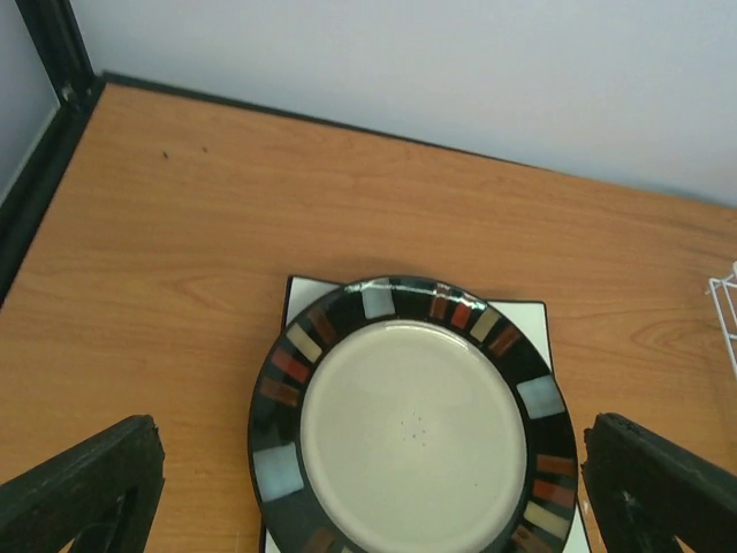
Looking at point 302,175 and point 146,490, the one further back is point 302,175.
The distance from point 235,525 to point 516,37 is 0.436 m.
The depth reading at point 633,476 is 0.076 m.
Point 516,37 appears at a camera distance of 0.391 m.
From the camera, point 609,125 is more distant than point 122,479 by 0.387 m.
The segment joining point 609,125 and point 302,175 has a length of 0.324 m.
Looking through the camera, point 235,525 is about 0.272 m away.
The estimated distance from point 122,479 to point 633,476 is 0.090 m.
